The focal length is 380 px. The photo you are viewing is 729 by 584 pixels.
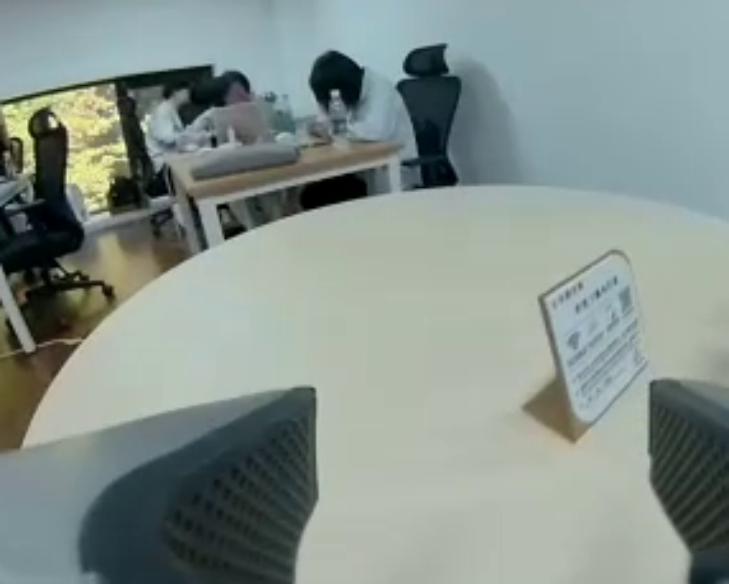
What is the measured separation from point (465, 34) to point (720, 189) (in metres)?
1.484

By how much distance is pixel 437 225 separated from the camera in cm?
66.0

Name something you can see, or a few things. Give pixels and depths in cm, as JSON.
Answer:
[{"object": "card stand", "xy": [592, 335], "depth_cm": 24.3}]

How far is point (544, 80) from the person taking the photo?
4.651ft

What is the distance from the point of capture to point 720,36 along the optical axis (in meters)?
0.732

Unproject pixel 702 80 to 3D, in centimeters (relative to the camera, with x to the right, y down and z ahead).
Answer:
(115.7, -70.2, 86.0)

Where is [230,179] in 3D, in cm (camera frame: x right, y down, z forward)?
(-41.1, -31.8, 114.6)

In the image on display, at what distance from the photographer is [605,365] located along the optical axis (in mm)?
252

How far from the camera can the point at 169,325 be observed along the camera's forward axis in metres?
0.489

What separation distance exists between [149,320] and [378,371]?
1.050 ft

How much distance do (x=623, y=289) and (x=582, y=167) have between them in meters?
1.522

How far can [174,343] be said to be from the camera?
0.454 metres

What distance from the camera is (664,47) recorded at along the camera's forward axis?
0.917 m

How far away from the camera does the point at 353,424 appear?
320 mm

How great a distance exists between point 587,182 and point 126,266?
2855 millimetres

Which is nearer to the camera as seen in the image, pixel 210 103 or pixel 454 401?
pixel 454 401

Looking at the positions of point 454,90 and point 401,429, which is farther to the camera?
point 454,90
